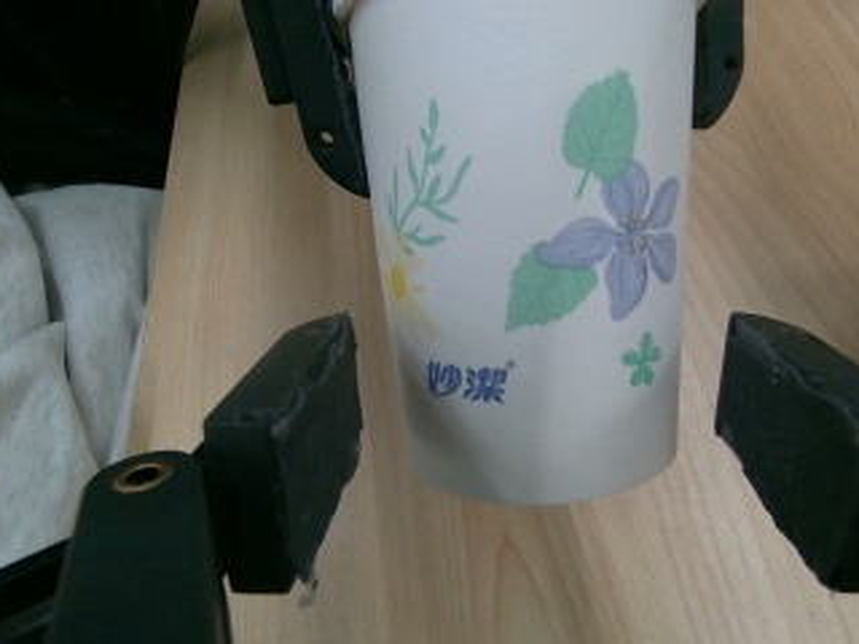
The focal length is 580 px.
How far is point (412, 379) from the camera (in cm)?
9.7
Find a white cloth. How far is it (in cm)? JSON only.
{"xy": [36, 258], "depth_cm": 26.5}
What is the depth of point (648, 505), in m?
0.178
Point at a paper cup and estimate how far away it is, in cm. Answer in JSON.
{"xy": [527, 95], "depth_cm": 8.6}
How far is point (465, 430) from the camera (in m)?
0.102
